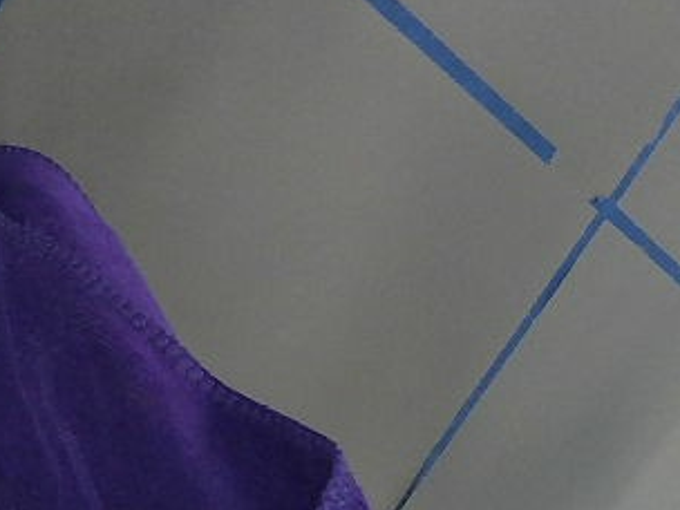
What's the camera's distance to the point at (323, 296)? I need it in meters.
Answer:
Roughly 0.539 m.
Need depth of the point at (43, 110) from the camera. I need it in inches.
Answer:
The depth is 15.8 in.
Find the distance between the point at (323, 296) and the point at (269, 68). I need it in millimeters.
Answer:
Roughly 134 mm in a straight line.
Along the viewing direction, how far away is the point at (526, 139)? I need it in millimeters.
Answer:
Around 580 mm.
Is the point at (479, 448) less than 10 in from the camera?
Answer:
no
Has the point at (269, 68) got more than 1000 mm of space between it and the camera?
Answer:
no
